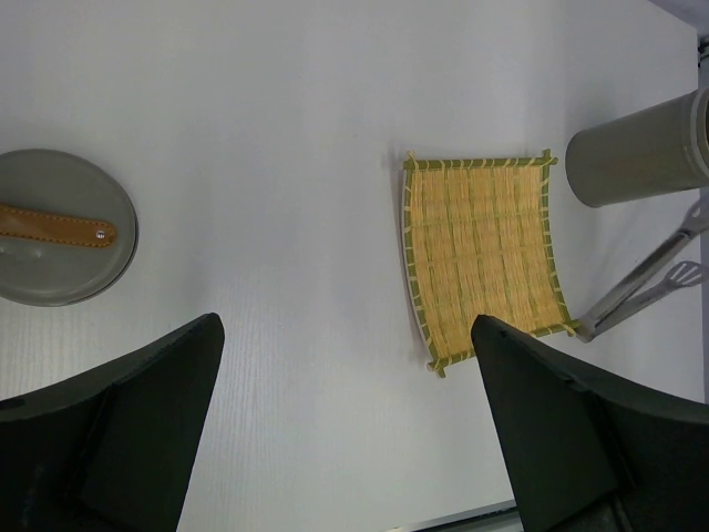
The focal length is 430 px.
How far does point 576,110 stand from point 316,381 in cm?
49.1

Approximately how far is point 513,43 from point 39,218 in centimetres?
52.8

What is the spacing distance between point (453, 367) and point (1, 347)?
387 millimetres

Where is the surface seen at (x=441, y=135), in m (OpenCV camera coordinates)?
(0.092, -0.145, 0.467)

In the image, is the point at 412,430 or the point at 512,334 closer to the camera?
the point at 512,334

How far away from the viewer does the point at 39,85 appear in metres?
0.306

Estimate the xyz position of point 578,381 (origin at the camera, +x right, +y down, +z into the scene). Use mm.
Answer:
(45, 23, 87)

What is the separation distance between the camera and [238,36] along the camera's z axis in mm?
372

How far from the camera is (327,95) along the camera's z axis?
408mm

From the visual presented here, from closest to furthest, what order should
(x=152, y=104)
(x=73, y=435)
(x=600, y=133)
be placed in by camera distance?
(x=73, y=435), (x=152, y=104), (x=600, y=133)

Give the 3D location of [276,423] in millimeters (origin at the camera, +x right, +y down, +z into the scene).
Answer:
(-69, 133, 372)

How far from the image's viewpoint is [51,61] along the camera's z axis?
31.0 cm

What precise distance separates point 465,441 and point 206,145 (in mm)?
390

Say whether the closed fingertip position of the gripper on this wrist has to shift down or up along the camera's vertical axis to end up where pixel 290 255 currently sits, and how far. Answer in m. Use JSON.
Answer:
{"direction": "up", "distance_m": 0.032}

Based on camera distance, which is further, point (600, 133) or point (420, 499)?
point (600, 133)

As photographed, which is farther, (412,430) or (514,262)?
(514,262)

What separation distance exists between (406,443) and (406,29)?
42.8cm

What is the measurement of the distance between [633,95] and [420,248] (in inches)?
18.13

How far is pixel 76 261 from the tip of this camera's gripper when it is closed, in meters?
0.239

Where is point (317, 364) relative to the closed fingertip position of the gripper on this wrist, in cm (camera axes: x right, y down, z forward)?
(-3.3, 6.6, 24.2)

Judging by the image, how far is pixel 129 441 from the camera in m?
0.086

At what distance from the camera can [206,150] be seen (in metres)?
0.356

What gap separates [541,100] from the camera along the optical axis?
21.30 inches

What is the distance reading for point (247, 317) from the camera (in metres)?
0.365

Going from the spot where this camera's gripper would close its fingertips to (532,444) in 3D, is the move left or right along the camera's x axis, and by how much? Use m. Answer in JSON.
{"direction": "right", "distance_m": 0.044}

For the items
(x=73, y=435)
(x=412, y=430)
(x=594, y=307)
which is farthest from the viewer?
(x=594, y=307)

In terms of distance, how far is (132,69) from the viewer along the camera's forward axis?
33.3 centimetres
